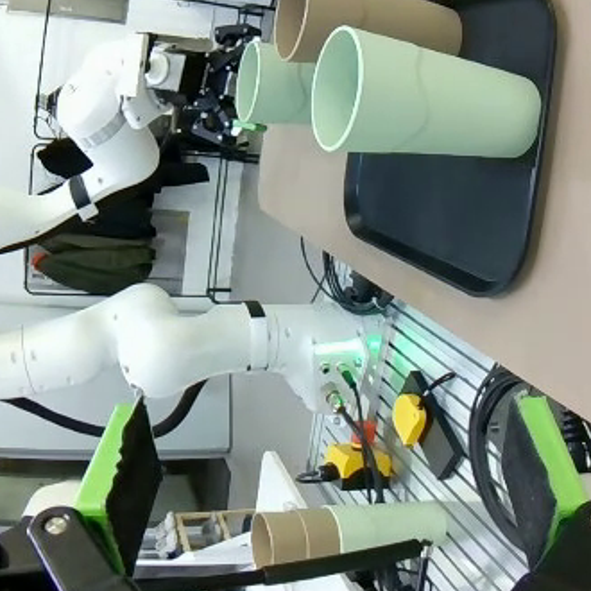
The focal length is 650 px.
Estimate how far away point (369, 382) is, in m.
0.997
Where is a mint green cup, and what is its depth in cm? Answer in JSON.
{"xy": [387, 95], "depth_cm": 40.9}
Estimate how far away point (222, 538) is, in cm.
319.3
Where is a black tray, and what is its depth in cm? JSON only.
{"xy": [446, 214], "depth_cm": 59.4}
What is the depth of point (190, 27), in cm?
406.8
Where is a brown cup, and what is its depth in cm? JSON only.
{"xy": [319, 2], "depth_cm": 50.7}
